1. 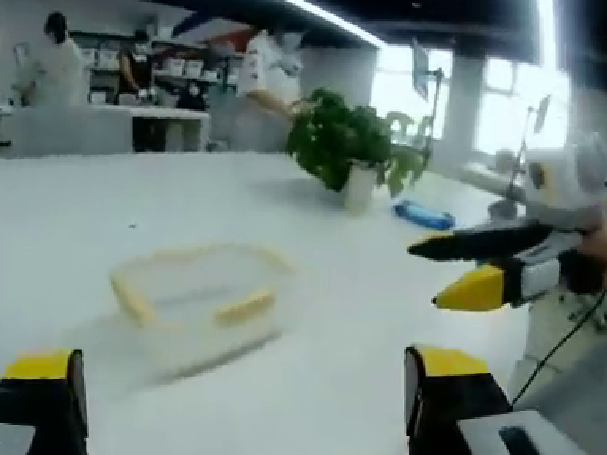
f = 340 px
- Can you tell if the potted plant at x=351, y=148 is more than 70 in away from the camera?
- No
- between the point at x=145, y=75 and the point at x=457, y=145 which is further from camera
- The point at x=457, y=145 lies farther out.
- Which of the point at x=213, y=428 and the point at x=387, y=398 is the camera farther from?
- Looks like the point at x=387, y=398.
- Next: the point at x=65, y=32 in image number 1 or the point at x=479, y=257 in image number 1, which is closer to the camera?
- The point at x=479, y=257 in image number 1, I think.
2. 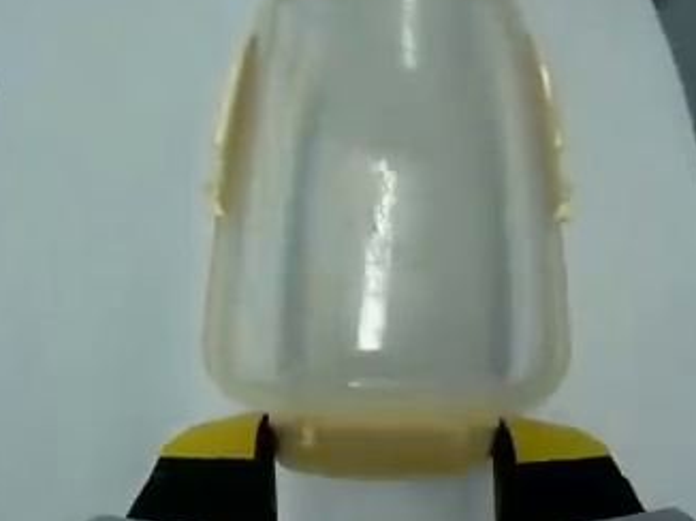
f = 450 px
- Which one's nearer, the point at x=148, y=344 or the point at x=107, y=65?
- The point at x=148, y=344 is nearer the lens.
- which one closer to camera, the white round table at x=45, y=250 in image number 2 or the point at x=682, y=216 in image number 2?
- The point at x=682, y=216 in image number 2, by the look of it.
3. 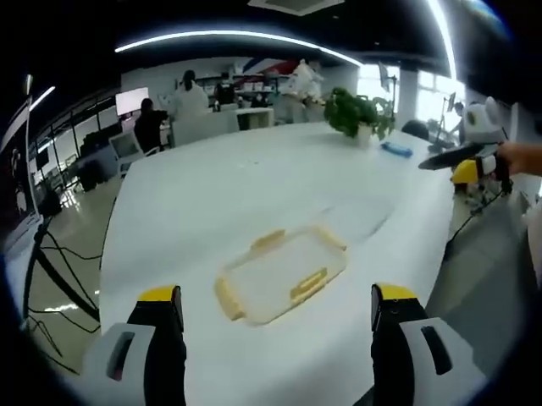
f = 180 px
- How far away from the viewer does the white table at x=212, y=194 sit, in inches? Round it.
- It's about 17 in away.
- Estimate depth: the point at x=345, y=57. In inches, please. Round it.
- Close to 142 in.
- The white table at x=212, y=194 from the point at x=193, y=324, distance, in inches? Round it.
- Close to 13 in.
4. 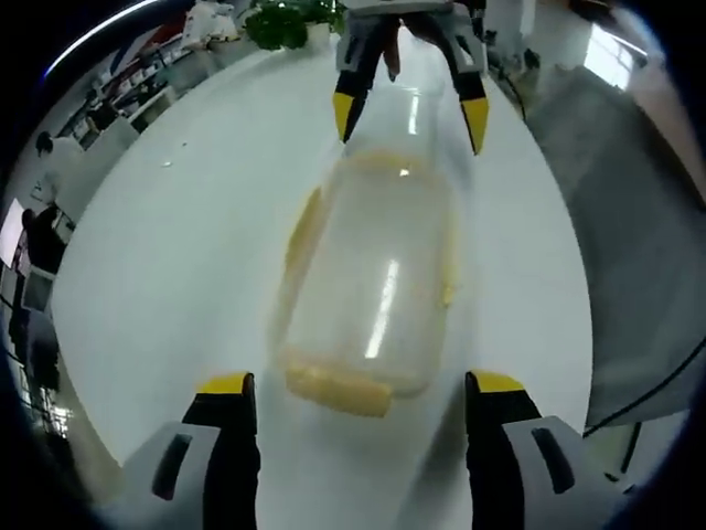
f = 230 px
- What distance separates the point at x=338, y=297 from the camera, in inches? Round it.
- Somewhere near 6 in.
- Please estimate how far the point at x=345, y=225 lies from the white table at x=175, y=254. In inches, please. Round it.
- Straight line: 7 in.
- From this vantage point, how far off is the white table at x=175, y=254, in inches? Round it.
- Looks like 7 in.
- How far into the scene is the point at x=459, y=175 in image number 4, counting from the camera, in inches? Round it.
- 8 in.
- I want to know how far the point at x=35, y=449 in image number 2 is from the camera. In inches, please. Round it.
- I'd estimate 9 in.
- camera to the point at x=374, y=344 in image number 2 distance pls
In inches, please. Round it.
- 7 in from the camera.
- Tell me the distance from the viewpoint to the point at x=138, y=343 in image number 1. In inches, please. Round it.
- Somewhere near 11 in.
